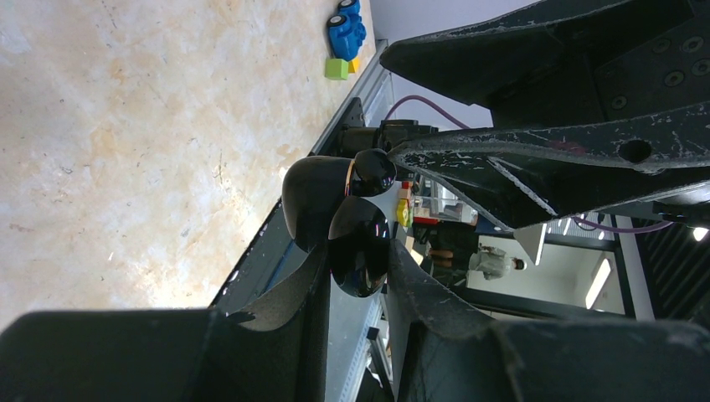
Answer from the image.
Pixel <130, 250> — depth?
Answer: 0.26 m
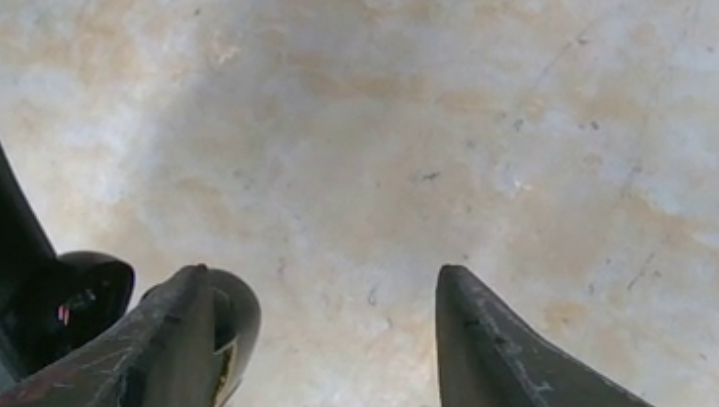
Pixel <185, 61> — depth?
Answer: 0.37 m
